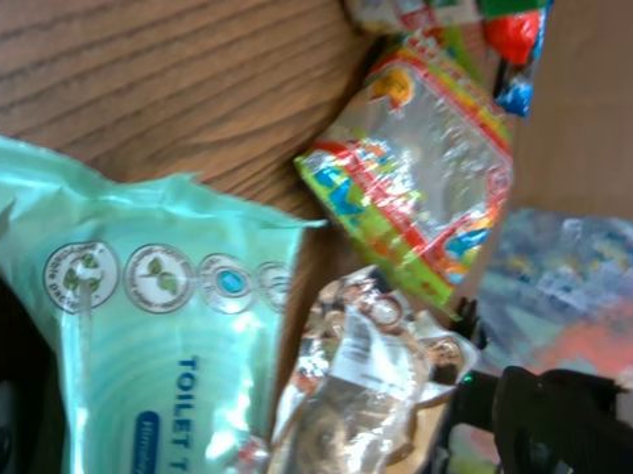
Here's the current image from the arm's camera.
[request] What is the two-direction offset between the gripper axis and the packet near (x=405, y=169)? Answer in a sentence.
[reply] For the TCP to aim directly at the packet near (x=405, y=169), the required in-plane correction is 0.070 metres to the right and 0.011 metres up.
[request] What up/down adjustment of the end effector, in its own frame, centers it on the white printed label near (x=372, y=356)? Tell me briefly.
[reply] You'd move 0.084 metres down.
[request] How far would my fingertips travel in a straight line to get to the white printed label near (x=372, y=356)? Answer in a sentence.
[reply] The distance separating the white printed label near (x=372, y=356) from the fingertips is 0.147 metres.
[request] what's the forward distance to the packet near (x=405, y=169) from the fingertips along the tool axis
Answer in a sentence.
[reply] Depth-wise, along the approach, the packet near (x=405, y=169) lies in front of the fingers by 0.130 metres.
